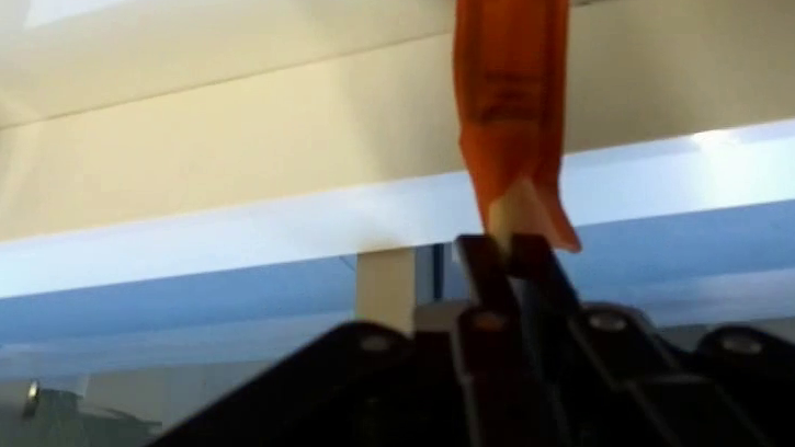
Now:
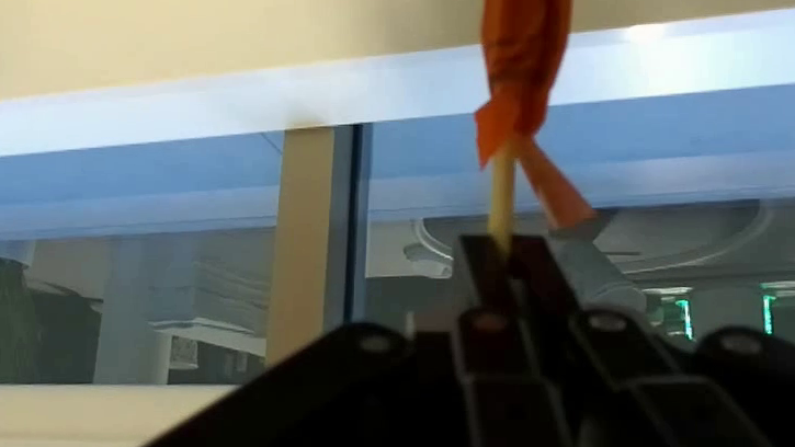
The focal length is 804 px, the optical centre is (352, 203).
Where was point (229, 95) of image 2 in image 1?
[294, 219]
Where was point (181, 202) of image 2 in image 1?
[242, 330]
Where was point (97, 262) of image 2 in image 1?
[154, 391]
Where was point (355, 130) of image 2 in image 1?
[436, 251]
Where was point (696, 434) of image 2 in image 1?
on the gripper
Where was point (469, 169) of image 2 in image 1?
hidden
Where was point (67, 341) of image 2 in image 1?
out of view
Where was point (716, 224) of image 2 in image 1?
out of view
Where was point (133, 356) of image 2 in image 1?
out of view
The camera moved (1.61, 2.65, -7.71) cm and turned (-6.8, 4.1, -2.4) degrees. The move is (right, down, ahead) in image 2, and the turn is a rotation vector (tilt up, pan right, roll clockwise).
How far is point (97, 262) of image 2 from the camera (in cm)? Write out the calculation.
Same point in image 1: (154, 391)
Lens distortion: small
With the camera's turn undone = (154, 391) rotated by (6.8, -4.1, 2.4) degrees = (91, 286)
Shift in y = 286 − 262 = 24 px
Pixels from centre = 286 − 203 = 83 px
Depth = (focal length × move down − pixels from centre × move ahead) / shift = (804 × 2.65 − 83 × (-7.71)) / 24 = (2130.6 − (-639.93)) / 24 = 2770.53 / 24 = 115.4 cm
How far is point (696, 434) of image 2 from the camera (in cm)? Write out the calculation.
Same point in image 1: it moves with the camera, so can't triangulate
Depth ≈ 9.3 cm
